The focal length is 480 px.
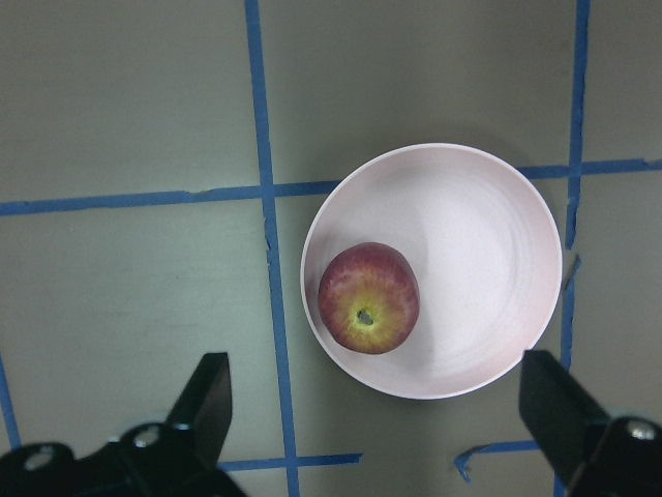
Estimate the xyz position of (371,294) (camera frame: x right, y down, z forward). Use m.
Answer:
(0.021, 0.031, 0.315)

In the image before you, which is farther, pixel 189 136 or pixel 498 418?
pixel 498 418

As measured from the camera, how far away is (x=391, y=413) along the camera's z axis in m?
0.42

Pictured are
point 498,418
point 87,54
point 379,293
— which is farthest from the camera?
point 498,418

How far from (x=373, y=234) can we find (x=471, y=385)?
143 mm

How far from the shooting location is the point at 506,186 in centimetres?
35.7

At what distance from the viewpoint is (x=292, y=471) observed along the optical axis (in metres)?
0.43

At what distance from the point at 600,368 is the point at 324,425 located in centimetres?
24.2

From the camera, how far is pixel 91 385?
0.41 metres

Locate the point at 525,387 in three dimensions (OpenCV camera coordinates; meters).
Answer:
(0.053, 0.040, 0.137)

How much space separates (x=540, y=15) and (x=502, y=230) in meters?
0.16

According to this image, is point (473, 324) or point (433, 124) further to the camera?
point (473, 324)

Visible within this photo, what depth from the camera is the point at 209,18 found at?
0.35m

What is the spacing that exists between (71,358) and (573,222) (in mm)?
425

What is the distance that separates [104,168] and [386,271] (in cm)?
22.8

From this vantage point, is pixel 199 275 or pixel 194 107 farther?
pixel 199 275

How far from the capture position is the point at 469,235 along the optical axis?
38.1cm

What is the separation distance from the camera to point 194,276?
0.39 metres

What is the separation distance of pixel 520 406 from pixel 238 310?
288mm

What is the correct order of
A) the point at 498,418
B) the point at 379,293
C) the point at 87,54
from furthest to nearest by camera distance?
1. the point at 498,418
2. the point at 87,54
3. the point at 379,293

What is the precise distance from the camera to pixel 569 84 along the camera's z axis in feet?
1.18

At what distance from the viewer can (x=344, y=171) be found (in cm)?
37.2

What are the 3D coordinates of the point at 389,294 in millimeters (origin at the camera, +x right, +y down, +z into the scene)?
(32, 31, 314)
